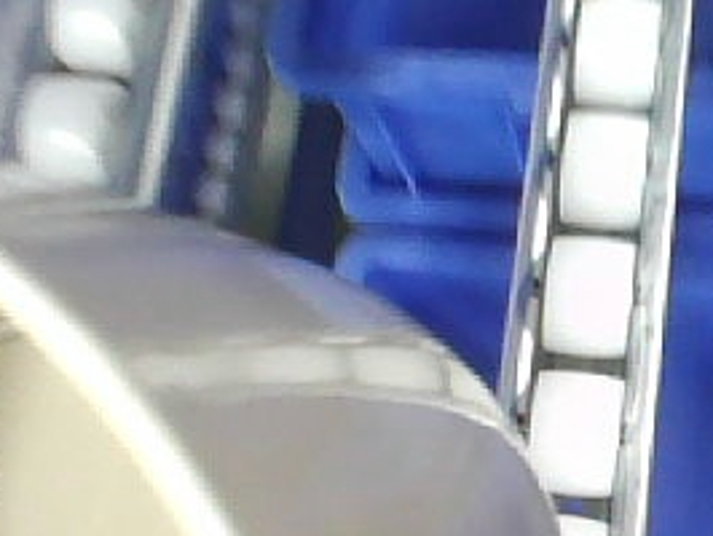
| the surface at <132, 389> depth (from camera) | 3.0 in |
| the surface at <636, 73> depth (from camera) | 13.4 in |
| the surface at <365, 269> depth (from camera) | 29.1 in |
| the surface at <644, 365> depth (from camera) | 12.4 in |
| the surface at <237, 296> depth (from camera) | 4.0 in |
| the surface at <518, 301> depth (from camera) | 13.9 in |
| direct distance the surface at <237, 296>–the surface at <365, 269> | 25.0 in |
